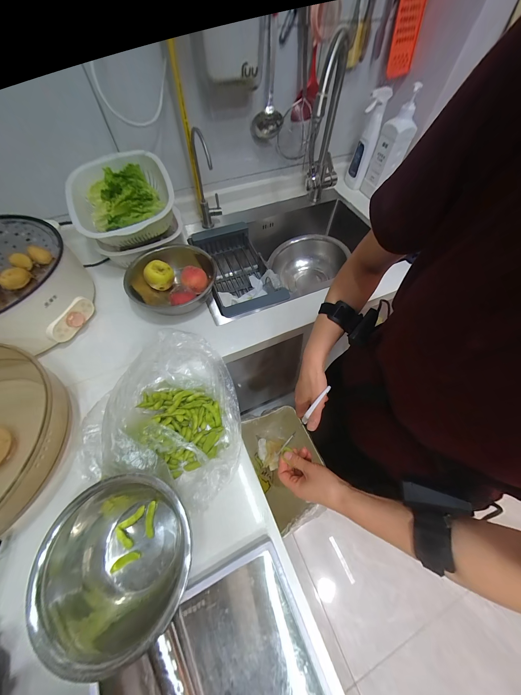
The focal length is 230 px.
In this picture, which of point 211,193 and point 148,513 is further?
point 211,193

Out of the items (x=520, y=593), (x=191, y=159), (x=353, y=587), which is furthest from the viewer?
(x=353, y=587)

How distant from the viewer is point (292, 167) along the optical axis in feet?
2.777

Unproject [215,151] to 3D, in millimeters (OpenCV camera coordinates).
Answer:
(-135, -584, 691)

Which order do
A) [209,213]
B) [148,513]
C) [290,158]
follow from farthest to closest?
[290,158]
[209,213]
[148,513]

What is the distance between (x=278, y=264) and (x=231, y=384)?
0.608 metres

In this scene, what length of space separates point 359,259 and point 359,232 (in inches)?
23.75

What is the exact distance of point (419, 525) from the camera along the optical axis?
10.83 inches

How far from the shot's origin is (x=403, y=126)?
2.327ft

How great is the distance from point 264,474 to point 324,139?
3.454 ft

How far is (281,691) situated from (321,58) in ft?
4.324

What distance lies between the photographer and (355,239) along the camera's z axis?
0.868m

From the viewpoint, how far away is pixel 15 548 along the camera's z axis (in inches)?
14.18

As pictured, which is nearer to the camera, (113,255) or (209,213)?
(113,255)

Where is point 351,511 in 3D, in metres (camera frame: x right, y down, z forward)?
(0.128, 0.231, 0.318)

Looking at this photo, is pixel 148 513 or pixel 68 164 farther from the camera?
pixel 68 164

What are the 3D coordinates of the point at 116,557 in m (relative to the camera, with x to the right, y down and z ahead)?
(-0.229, 0.335, 0.356)

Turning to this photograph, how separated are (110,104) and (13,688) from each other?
941 mm

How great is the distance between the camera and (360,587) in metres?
0.934

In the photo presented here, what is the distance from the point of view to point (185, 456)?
0.419 meters

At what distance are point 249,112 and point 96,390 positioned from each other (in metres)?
0.856

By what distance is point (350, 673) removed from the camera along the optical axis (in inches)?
32.06

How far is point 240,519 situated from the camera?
15.44 inches
